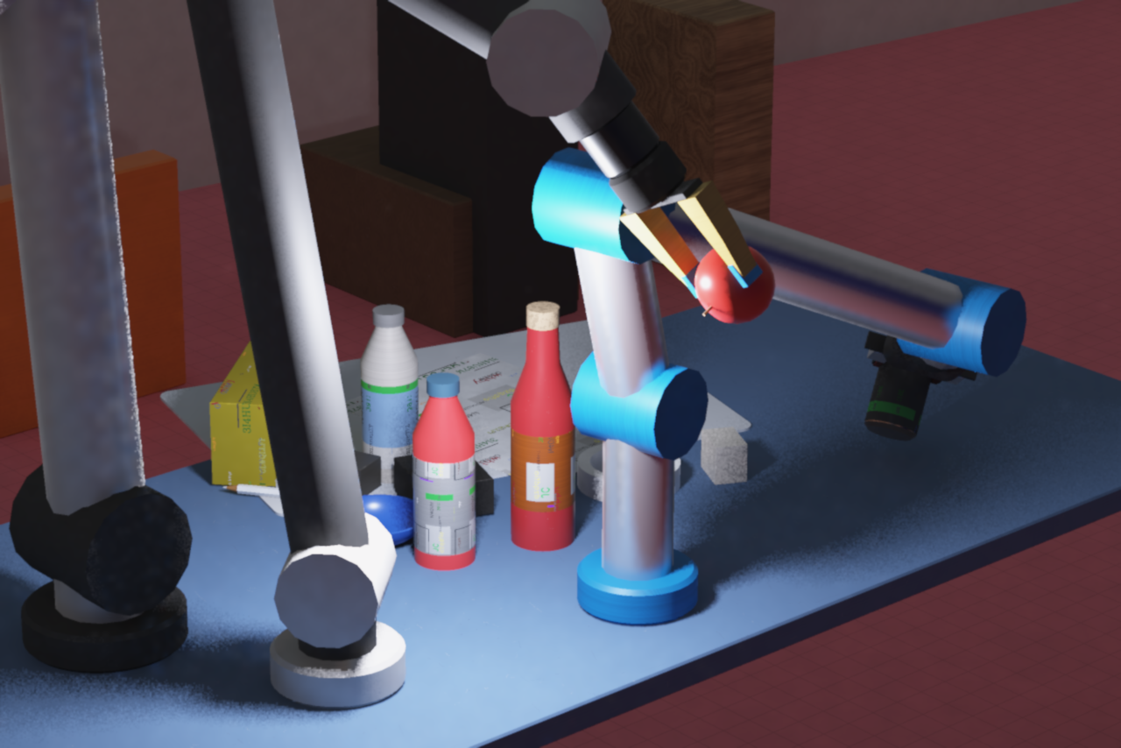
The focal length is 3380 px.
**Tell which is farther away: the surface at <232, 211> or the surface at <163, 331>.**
The surface at <163, 331>, it's more distant.

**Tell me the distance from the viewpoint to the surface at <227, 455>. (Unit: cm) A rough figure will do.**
The depth is 326 centimeters.

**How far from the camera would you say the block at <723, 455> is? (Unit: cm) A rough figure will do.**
It's roughly 328 centimeters from the lens.

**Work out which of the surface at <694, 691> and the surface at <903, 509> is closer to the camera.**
The surface at <903, 509> is in front.

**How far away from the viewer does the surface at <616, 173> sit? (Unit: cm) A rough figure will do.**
267 centimeters.

